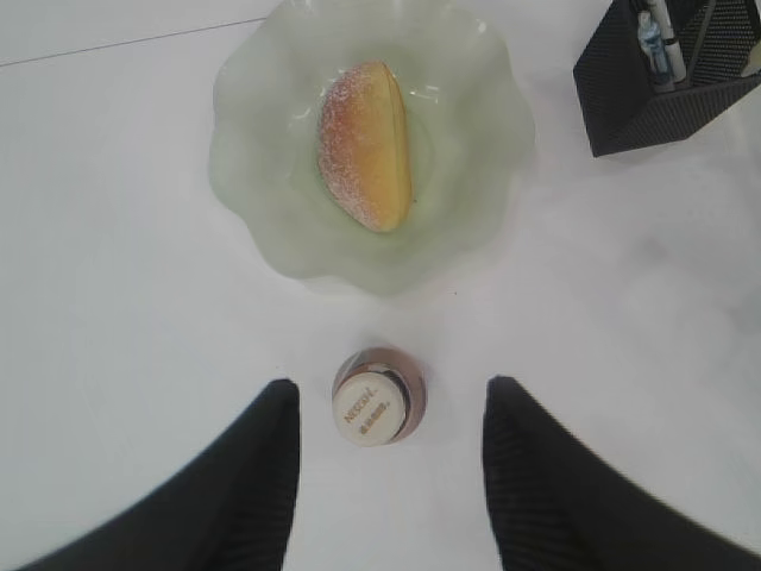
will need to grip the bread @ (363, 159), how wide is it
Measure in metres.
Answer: Probably around 0.059 m.
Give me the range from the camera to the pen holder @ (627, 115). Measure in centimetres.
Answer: Maybe 37.1 cm.
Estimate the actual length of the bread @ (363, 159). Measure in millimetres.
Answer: Looks like 112 mm.
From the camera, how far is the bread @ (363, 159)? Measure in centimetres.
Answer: Approximately 38.2 cm.
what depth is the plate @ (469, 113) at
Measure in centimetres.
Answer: 42.8 cm from the camera.
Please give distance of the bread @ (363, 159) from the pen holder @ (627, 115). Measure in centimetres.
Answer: approx 16.9 cm
